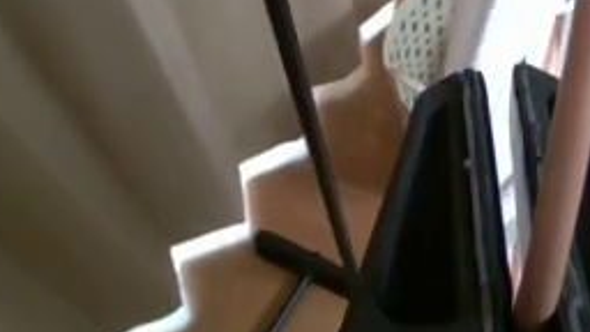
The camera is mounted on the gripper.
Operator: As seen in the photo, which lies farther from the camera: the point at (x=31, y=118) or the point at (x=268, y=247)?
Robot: The point at (x=268, y=247)
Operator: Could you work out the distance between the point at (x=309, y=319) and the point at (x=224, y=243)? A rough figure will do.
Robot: 0.2 meters
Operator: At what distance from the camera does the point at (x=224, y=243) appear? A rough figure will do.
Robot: 1.4 meters
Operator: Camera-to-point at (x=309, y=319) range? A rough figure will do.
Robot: 1.3 meters
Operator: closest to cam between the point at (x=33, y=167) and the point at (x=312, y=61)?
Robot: The point at (x=33, y=167)
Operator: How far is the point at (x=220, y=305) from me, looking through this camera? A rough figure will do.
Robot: 1.3 meters
